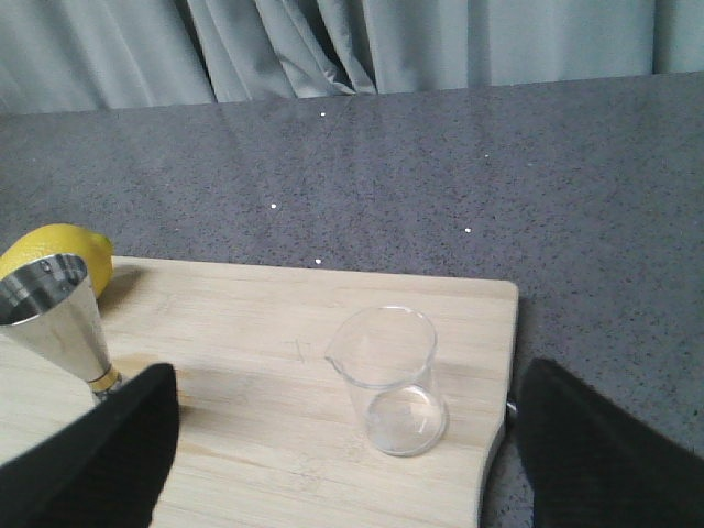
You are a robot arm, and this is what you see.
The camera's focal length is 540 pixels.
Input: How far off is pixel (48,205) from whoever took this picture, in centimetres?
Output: 62 centimetres
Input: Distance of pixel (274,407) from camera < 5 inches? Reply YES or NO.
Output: NO
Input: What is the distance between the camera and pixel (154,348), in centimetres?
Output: 37 centimetres
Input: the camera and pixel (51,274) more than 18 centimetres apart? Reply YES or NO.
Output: YES
